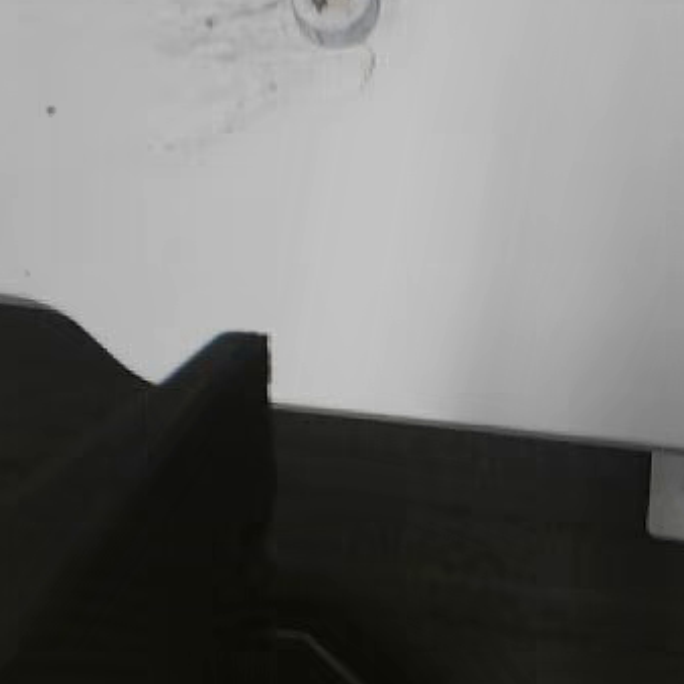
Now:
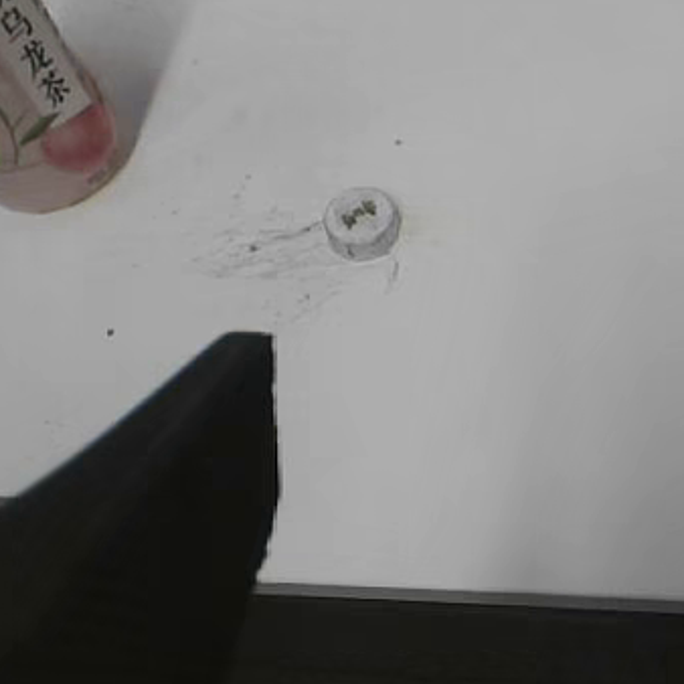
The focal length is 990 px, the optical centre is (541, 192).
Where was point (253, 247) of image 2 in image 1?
[210, 22]
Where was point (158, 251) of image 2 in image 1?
[101, 17]
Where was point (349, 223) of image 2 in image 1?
[319, 5]
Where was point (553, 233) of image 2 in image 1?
[552, 34]
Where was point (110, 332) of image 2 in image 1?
[48, 108]
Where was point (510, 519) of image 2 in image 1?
[483, 349]
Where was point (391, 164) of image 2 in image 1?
out of view
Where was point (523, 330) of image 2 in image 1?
[510, 146]
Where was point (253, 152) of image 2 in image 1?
out of view
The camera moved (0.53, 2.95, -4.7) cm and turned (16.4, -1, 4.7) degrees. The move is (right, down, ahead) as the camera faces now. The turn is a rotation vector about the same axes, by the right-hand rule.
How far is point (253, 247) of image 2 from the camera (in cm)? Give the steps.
In image 1: (210, 22)
Lens distortion: small
Corrected for the turn = (210, 22) rotated by (-16.4, 1, -4.7) degrees = (229, 334)
Disparity in y = 334 − 247 = 87 px
Pixels from centre = 334 − 192 = 142 px
Depth = (focal length × move down − pixels from centre × move ahead) / disparity = (990 × 2.95 − 142 × (-4.7)) / 87 = (2920.5 − (-667.4)) / 87 = 3587.9 / 87 = 41.2 cm
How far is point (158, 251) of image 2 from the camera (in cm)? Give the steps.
In image 1: (101, 17)
Lens distortion: small
Corrected for the turn = (101, 17) rotated by (-16.4, 1, -4.7) degrees = (122, 338)
Disparity in y = 338 − 251 = 87 px
Pixels from centre = 338 − 192 = 146 px
Depth = (focal length × move down − pixels from centre × move ahead) / disparity = (990 × 2.95 − 146 × (-4.7)) / 87 = (2920.5 − (-686.2)) / 87 = 3606.7 / 87 = 41.5 cm
